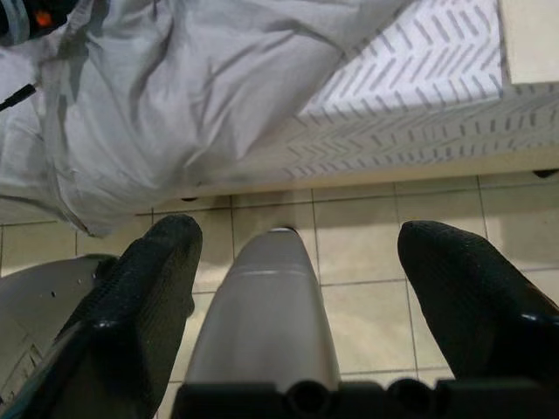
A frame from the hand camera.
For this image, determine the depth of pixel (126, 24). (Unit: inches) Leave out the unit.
11.9
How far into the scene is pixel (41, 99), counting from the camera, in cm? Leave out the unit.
34.3
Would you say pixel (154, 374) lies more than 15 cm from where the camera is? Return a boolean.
false
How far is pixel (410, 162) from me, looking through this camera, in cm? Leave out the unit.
52.8
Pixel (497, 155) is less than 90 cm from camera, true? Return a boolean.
true
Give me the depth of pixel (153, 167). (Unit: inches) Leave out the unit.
13.6
